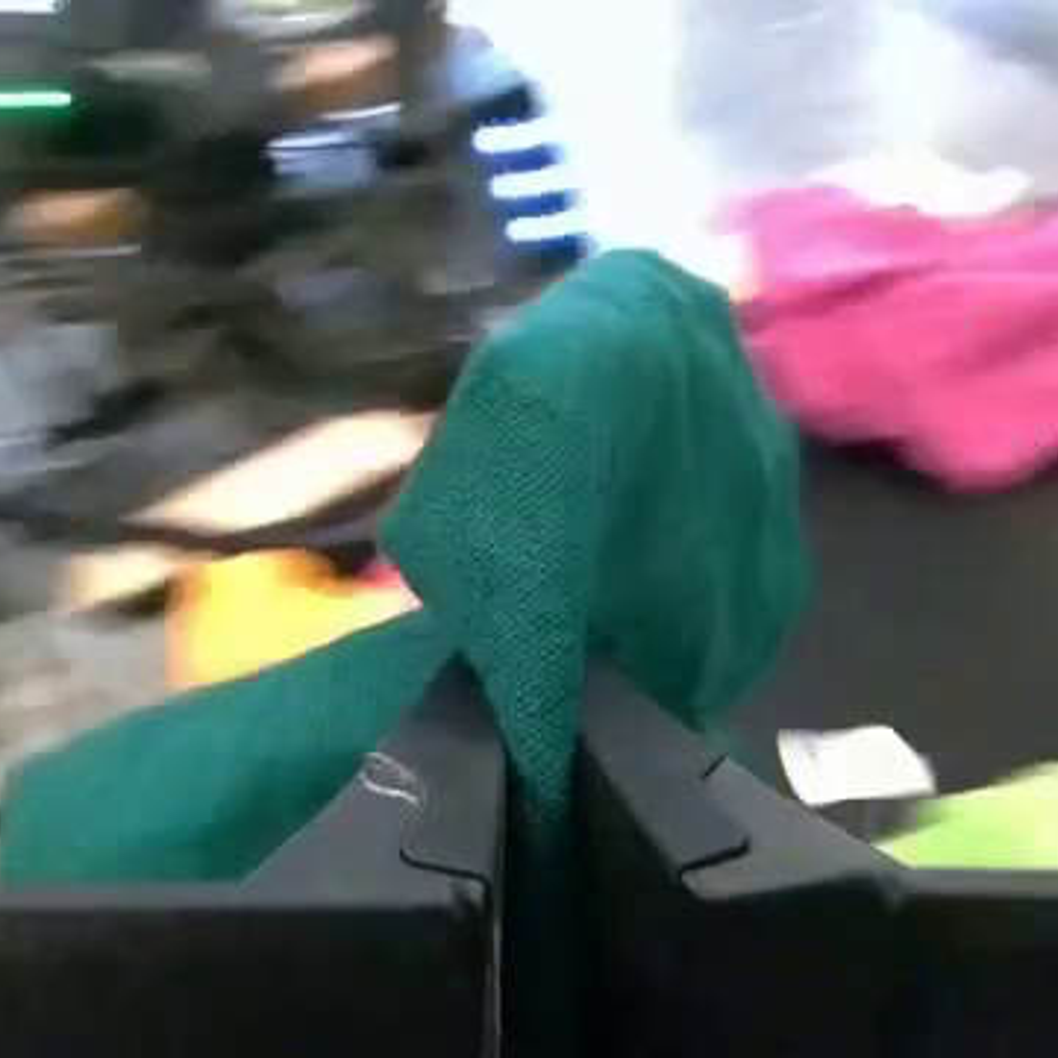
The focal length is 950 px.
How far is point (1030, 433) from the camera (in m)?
0.530
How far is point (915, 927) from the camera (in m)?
0.038
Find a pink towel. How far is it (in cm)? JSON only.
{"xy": [985, 342], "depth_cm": 53.0}
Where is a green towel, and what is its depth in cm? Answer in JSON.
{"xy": [595, 518], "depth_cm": 9.3}
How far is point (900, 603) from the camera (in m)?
0.521
